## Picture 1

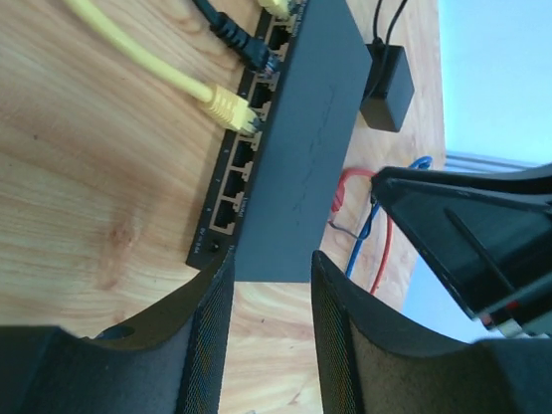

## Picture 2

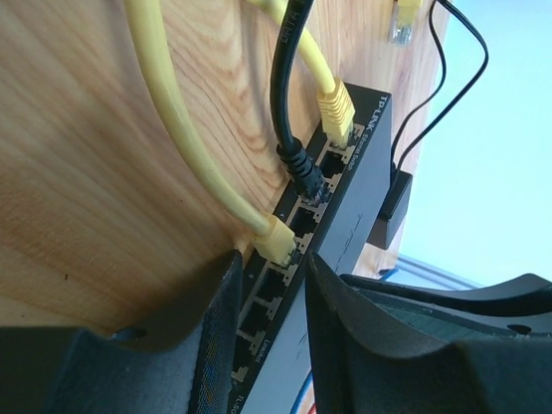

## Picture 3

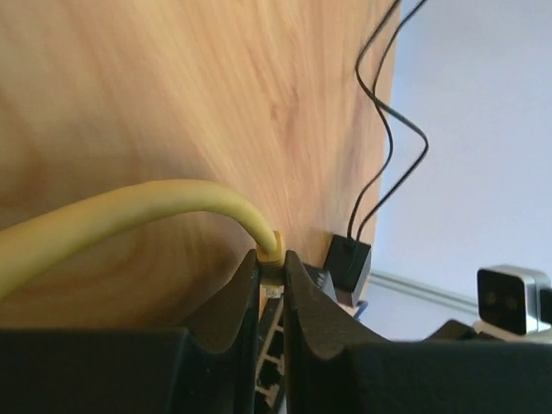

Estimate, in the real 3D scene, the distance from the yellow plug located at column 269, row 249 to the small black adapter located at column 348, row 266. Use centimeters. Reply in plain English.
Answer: Taking depth into account, the yellow plug located at column 269, row 249 and the small black adapter located at column 348, row 266 are 20 cm apart.
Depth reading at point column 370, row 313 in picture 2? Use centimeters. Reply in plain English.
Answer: In camera coordinates, point column 370, row 313 in picture 2 has a depth of 9 cm.
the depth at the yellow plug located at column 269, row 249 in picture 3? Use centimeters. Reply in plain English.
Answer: The yellow plug located at column 269, row 249 in picture 3 lies at roughly 13 cm from the camera.
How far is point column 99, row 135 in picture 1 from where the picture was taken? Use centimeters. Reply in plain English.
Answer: The depth of point column 99, row 135 in picture 1 is 13 cm.
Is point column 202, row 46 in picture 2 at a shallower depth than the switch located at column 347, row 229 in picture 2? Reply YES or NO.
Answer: YES
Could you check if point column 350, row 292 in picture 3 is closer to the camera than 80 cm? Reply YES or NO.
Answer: YES
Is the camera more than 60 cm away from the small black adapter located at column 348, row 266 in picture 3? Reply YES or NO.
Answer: NO
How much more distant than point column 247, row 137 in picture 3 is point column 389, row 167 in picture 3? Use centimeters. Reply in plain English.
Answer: Along the viewing axis, point column 389, row 167 in picture 3 lies beyond point column 247, row 137 in picture 3 by 45 cm.
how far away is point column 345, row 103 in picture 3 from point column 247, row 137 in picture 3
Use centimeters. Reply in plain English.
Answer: Going straight from point column 247, row 137 in picture 3 to point column 345, row 103 in picture 3 covers 13 cm.
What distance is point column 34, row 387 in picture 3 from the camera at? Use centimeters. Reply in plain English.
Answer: The photo places point column 34, row 387 in picture 3 at a depth of 3 cm.
